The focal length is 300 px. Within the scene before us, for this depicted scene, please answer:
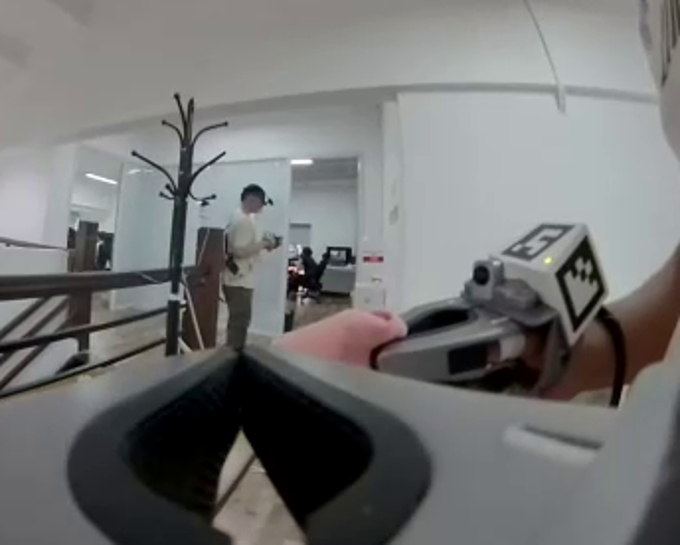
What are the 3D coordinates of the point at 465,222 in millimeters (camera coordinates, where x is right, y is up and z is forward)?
(720, 262, 1748)

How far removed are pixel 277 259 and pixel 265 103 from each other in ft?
7.904

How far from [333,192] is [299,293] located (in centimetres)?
192.3

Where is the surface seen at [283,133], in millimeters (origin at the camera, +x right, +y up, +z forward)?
(-663, 1820, 3607)

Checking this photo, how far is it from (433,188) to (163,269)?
5.171 ft

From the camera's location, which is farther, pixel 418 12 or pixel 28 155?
pixel 28 155

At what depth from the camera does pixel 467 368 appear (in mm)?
218

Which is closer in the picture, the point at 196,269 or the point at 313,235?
the point at 196,269

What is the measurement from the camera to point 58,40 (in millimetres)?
1794

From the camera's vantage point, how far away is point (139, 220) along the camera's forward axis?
148.43 inches

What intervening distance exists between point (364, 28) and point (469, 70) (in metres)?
0.722

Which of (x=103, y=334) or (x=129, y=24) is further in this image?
(x=103, y=334)

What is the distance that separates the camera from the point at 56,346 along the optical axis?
1.844 metres

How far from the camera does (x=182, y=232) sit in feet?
3.191

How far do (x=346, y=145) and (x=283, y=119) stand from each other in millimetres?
917

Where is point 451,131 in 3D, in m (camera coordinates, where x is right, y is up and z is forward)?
(0.705, 0.794, 1.710)

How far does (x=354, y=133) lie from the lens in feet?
11.749

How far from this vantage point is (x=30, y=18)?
1.298 metres

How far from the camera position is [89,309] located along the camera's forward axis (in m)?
2.183

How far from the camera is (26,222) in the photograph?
2.225 m

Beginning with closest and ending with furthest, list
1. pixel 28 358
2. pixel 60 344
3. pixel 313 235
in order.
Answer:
pixel 28 358, pixel 60 344, pixel 313 235

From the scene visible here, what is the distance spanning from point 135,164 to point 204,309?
3.223m

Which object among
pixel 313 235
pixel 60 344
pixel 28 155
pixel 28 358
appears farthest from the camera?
pixel 313 235
